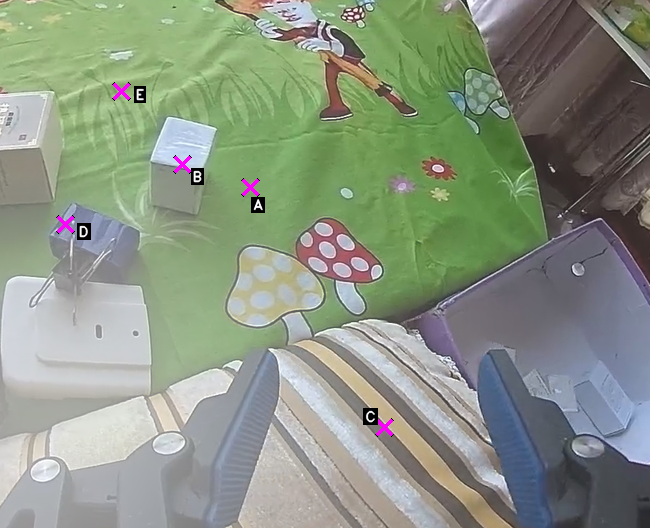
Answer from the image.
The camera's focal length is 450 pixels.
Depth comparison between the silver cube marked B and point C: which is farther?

silver cube marked B

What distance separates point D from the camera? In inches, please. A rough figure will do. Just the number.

9

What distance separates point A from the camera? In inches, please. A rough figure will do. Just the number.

12

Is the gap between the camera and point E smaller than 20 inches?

Yes.

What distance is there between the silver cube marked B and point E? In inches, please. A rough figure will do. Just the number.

5

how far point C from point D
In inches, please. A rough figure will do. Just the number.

8

